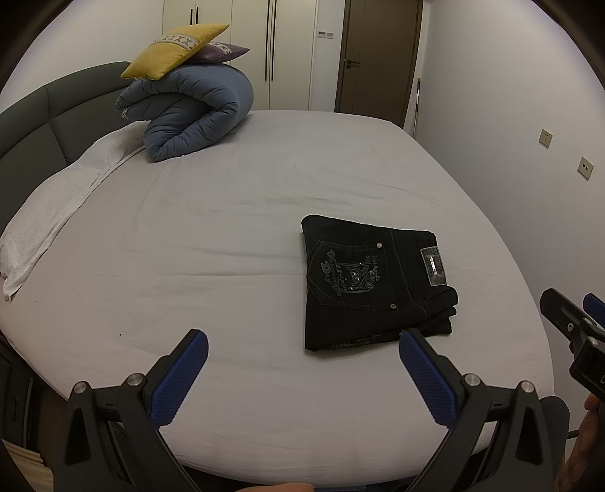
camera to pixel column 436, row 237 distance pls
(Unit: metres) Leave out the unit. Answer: 0.460
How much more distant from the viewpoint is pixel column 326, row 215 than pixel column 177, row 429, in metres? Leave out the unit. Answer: 0.288
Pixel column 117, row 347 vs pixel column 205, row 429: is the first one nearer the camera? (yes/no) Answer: no
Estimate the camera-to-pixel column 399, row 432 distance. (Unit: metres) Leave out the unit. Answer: 0.221
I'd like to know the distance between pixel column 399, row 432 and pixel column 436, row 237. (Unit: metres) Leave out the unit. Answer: 0.408
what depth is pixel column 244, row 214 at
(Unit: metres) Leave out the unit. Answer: 0.486
